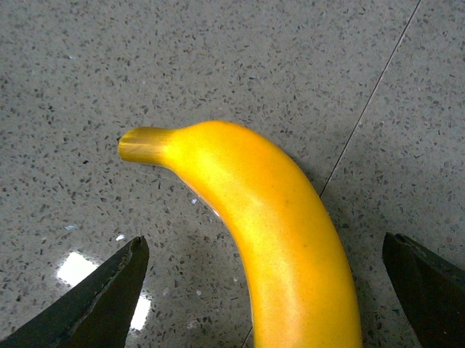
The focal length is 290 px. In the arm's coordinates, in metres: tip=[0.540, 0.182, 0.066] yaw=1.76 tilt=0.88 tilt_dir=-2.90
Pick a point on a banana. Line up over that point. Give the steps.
Banana: pixel (270, 206)
Spot straight below the gripper: (255, 242)
Error right in the image ≈ 0.005 m
Error up in the image ≈ 0.012 m
Image right, in the arm's axes = (cos(yaw), sin(yaw)) = (cos(1.76), sin(1.76)) = (-0.188, 0.982)
Image up, in the arm's axes = (-sin(yaw), cos(yaw)) = (-0.982, -0.188)
Move = error right × image right + error up × image up = 0.005 × (-0.188, 0.982) + 0.012 × (-0.982, -0.188) = (-0.013, 0.003) m
Goal = tip + move = (0.540, 0.182) + (-0.013, 0.003) = (0.527, 0.185) m
Distance to move = √((-0.013)² + 0.003²) = 0.013 m
Lined up before the move (within 0.02 m)? 0.013 < 0.02, so yes
